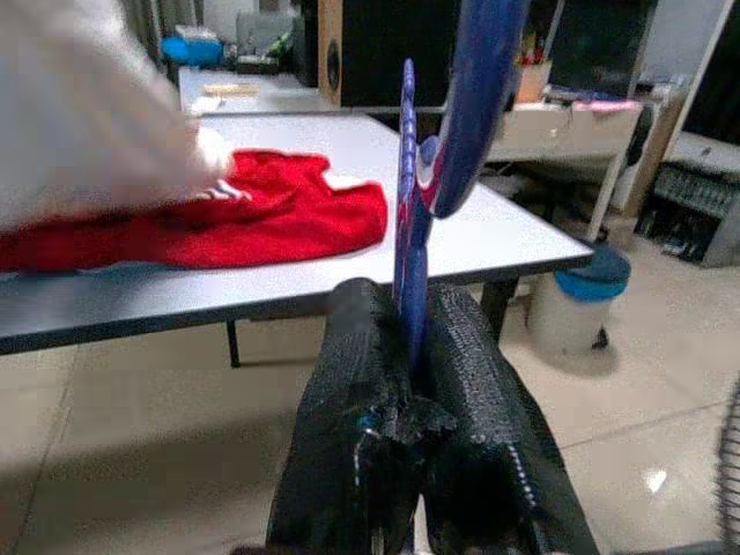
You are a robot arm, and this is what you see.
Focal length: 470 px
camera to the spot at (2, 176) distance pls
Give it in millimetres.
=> 380 millimetres
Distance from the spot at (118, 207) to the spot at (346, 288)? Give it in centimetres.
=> 46.1 centimetres
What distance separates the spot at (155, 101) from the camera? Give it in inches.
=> 15.6 inches
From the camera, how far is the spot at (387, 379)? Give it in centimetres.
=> 6.3 centimetres
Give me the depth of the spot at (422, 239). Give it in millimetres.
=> 77 millimetres
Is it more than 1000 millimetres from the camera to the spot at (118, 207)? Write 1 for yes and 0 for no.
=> 0
